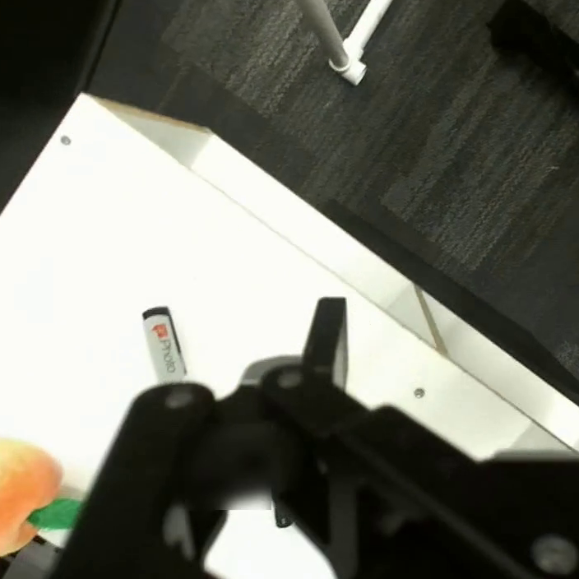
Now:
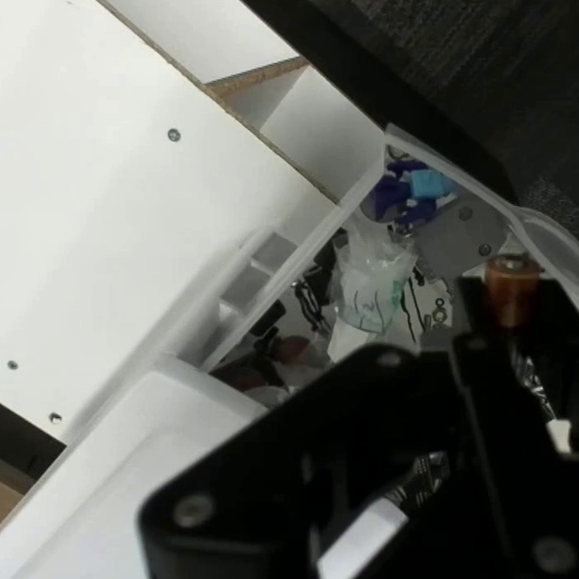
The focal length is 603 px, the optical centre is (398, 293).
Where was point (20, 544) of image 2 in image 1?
out of view
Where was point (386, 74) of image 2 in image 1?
[426, 267]
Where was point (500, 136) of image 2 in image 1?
[526, 308]
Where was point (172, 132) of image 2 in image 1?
[418, 391]
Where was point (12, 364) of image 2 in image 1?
out of view
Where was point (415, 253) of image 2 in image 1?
out of view
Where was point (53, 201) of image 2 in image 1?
hidden
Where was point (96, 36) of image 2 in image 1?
[364, 324]
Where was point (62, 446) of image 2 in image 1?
out of view
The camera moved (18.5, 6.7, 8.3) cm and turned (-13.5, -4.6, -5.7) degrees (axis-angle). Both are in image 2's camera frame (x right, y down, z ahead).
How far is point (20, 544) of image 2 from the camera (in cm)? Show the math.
Same point in image 1: out of view, so can't triangulate
Depth ≈ 27.6 cm
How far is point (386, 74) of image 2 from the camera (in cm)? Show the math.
Same point in image 1: (426, 267)
Lens distortion: small
Without the rotation = (426, 267) rotated by (13.5, 4.6, 5.7) degrees = (487, 125)
Parallax in x = 487 - 386 = 101 px
Pixels from centre = 487 - 398 = 89 px
Depth = (focal length * move right - pixels from centre * move ahead) / parallax = (603 * 18.5 - 89 * 8.3) / 101 = (11155.5 - 738.7) / 101 = 10416.8 / 101 = 103.1 cm
